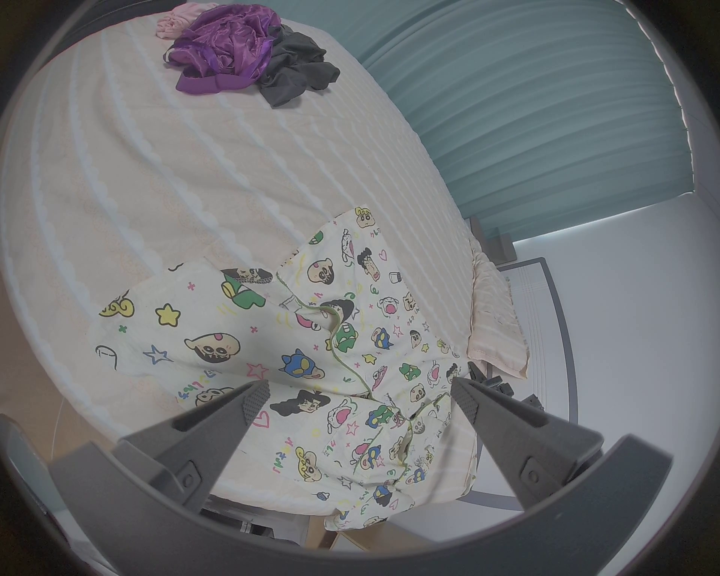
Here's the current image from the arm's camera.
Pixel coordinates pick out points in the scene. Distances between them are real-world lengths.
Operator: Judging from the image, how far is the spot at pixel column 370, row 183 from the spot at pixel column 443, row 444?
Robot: 29.4 in
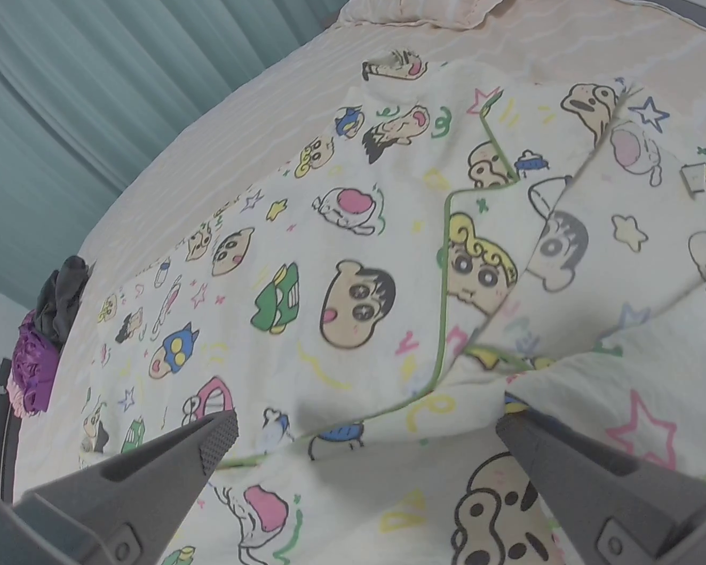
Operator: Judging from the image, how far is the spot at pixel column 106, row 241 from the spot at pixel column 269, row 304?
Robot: 32.9 in
